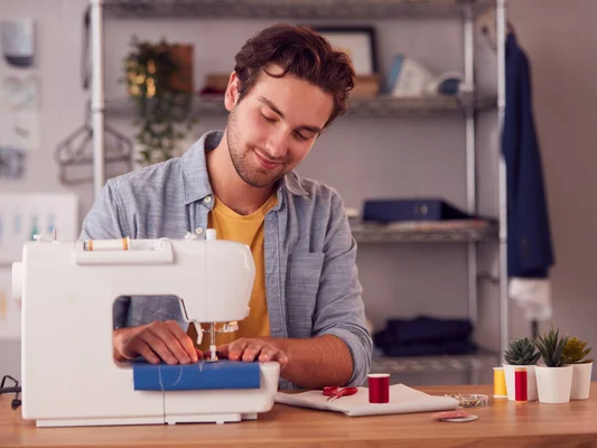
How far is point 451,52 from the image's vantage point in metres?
4.09

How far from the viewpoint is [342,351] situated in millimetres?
2042

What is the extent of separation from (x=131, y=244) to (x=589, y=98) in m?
3.00

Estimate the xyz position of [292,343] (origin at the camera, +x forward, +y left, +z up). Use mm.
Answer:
(1950, 12, -251)

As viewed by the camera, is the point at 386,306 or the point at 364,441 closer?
the point at 364,441

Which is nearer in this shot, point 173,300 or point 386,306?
point 173,300

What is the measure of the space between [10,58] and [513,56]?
208 centimetres

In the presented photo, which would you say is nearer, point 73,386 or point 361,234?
point 73,386

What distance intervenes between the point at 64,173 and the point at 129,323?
77.3 inches

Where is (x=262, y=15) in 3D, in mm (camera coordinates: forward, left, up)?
(3932, 152, 886)

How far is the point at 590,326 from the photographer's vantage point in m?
4.16

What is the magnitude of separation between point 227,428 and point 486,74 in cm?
273

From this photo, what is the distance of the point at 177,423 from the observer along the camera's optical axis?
5.37 ft

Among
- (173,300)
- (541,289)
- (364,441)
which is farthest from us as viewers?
(541,289)

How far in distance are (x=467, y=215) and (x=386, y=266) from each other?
465 mm

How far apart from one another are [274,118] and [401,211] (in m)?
1.73

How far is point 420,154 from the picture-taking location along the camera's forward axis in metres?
4.08

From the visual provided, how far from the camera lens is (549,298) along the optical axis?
371 cm

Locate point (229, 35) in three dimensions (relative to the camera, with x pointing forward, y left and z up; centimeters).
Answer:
(397, 30, 81)

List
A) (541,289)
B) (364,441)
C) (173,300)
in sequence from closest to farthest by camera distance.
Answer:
(364,441) → (173,300) → (541,289)

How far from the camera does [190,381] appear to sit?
1.63 meters

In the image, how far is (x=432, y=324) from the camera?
3794 mm

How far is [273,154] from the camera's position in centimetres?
208
